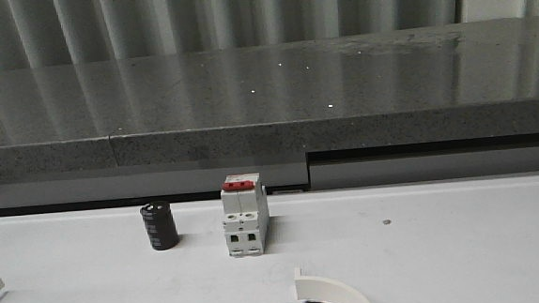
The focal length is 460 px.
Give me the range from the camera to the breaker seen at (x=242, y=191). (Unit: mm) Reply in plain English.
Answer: The distance between the lens and the breaker seen at (x=242, y=191) is 458 millimeters.
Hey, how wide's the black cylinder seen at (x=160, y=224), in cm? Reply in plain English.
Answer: For the black cylinder seen at (x=160, y=224), the width is 2.9 centimeters.
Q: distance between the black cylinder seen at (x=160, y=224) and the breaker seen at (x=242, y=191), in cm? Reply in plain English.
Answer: The Euclidean distance from the black cylinder seen at (x=160, y=224) to the breaker seen at (x=242, y=191) measures 10.0 centimeters.
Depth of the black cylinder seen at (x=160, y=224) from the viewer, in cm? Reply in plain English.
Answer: From the viewpoint of this photo, the black cylinder seen at (x=160, y=224) is 48.7 centimeters away.
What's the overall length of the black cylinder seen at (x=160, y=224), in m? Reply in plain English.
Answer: At full length, the black cylinder seen at (x=160, y=224) measures close to 0.052 meters.
